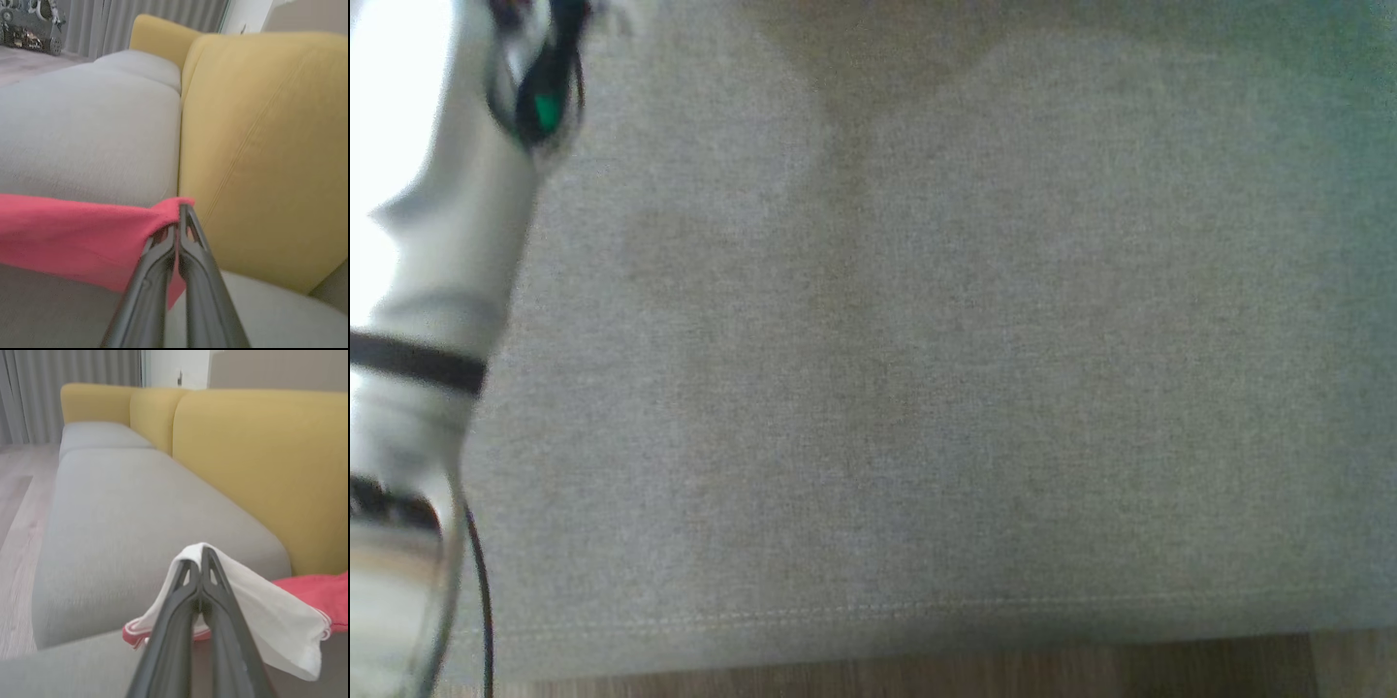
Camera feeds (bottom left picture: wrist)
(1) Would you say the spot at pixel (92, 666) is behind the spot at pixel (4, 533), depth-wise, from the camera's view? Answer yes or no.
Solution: No.
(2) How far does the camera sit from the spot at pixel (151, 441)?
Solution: 1768 millimeters.
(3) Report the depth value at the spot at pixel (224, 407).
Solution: 874 millimeters.
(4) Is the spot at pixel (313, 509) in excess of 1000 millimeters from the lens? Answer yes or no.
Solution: No.
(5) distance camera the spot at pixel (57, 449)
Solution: 2833 millimeters.
